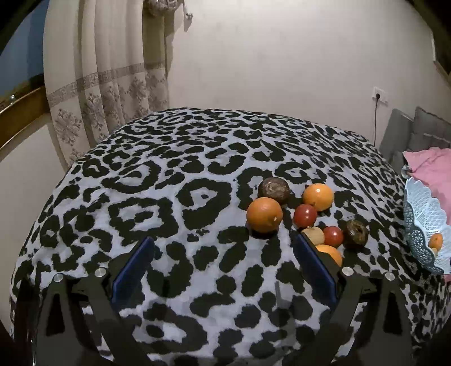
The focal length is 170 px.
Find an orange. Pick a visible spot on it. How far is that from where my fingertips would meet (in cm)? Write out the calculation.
Where the fingertips would meet: at (223, 230), depth ≈ 13.1 cm
Orange: at (263, 215), depth ≈ 17.0 cm
Ahead = object depth − fingertip depth = 17.0 − 13.1 = 3.9 cm
Right of the fingertips ≈ 4.1 cm
Down from the fingertips ≈ -0.5 cm
Straight-line distance = √(ahead² + right² + down²) = √(3.9² + 4.1² + (-0.5)²) = 5.7 cm
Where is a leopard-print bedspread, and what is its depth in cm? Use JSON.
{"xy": [223, 295], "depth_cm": 13.6}
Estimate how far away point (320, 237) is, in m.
0.158
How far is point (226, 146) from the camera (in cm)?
30.6
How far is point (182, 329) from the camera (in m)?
0.108
